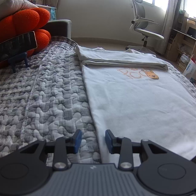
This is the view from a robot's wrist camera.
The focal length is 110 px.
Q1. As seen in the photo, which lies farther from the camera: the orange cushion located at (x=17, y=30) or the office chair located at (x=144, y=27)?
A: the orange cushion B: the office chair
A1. B

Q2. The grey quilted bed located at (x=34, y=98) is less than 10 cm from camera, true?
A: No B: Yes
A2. A

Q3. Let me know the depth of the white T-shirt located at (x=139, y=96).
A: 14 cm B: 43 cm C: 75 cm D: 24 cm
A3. D

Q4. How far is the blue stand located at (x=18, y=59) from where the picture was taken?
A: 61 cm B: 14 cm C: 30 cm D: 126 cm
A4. C

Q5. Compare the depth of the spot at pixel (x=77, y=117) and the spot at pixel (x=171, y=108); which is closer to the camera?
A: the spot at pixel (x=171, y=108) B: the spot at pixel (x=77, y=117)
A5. B

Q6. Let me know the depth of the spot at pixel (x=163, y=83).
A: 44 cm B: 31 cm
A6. B

